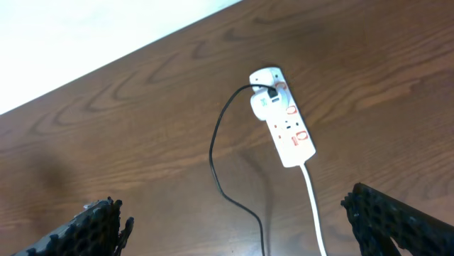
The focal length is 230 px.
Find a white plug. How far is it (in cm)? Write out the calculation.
Position in the image: (274, 107)
Endpoints: (284, 166), (314, 152)
Span in the image = sqrt((314 - 284)^2 + (166 - 152)^2) = 33 px
Actual span ≈ 6.2 cm
Depth = focal length * actual span / span in the image = 230 * 6.2 / 33 = 43.2 cm
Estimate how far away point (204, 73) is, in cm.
55.0
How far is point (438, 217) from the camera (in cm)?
37.4
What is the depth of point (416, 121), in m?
0.412
